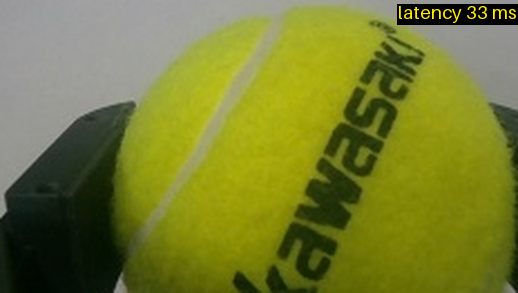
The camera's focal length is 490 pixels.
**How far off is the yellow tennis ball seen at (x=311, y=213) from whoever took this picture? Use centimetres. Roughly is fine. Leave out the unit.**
6

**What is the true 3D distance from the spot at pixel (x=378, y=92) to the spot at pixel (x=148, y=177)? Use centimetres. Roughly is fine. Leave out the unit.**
4

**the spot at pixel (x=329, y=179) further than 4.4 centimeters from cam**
yes

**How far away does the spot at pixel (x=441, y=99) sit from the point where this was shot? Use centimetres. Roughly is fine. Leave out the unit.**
7

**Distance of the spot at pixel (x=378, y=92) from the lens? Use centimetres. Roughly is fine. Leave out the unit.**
7

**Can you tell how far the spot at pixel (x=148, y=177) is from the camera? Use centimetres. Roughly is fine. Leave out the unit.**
7

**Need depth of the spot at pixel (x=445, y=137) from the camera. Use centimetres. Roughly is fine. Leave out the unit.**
7

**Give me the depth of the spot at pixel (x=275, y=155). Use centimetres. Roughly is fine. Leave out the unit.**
7

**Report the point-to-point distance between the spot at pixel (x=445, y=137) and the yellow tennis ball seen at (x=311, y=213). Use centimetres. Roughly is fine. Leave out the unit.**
2

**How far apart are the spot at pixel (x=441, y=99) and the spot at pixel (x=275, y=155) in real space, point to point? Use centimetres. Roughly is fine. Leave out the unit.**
3

